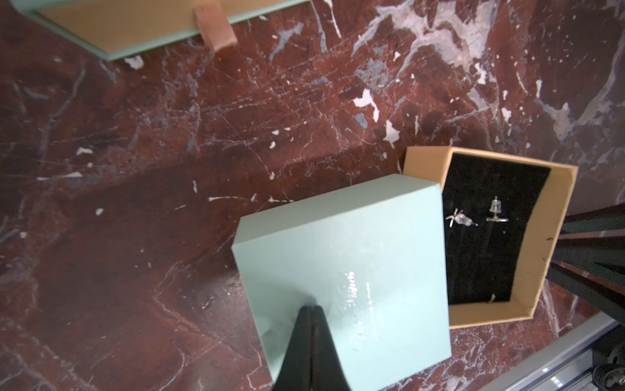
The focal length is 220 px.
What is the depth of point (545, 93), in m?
0.144
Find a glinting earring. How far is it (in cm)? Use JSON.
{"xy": [459, 216], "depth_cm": 12.7}
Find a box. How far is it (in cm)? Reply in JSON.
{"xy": [346, 250], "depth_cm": 9.2}
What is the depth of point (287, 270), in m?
0.087
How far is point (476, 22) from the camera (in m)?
0.124
